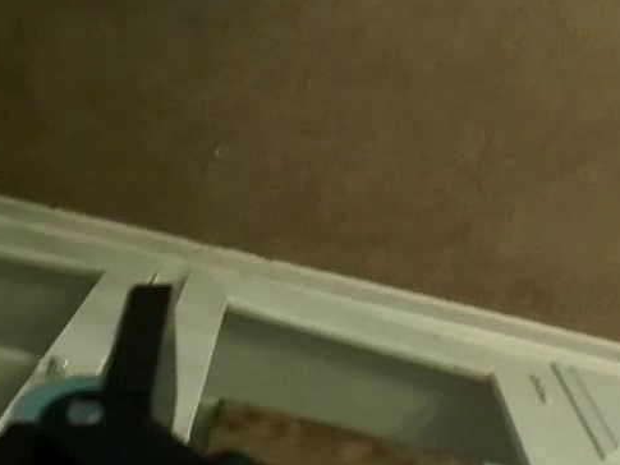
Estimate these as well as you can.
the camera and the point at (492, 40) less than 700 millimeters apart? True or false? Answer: False
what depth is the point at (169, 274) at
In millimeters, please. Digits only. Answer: 1259
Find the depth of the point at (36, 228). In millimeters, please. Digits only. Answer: 1309
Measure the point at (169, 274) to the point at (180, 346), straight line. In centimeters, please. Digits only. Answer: 21.3
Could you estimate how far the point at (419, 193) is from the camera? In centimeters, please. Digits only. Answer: 137.6
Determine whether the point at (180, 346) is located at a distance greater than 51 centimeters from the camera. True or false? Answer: True
